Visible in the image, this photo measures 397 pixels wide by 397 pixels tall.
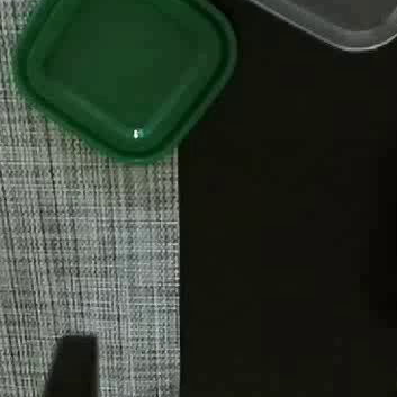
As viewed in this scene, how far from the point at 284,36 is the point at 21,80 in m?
0.127

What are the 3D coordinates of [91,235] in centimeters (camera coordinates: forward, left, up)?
(44.8, 5.8, -2.0)

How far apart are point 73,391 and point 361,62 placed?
0.301 metres

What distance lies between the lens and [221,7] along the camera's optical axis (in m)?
0.390

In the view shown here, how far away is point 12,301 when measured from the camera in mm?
471

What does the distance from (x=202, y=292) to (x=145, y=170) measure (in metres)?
0.081

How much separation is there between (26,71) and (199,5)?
0.088 m

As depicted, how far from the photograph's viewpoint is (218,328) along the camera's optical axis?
18.65 inches

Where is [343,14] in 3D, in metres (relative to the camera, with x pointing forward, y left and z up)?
(0.389, -0.065, 0.083)

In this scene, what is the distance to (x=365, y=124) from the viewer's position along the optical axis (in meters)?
0.412

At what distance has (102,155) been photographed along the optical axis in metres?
0.417

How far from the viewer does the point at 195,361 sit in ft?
1.590

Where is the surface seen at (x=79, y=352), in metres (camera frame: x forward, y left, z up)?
(0.142, 0.021, -0.027)

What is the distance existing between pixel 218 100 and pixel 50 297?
5.99 inches

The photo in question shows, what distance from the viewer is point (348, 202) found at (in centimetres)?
43.3

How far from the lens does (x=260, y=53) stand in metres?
0.399

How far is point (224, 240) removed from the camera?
44.6cm

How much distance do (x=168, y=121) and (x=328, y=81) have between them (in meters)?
0.079
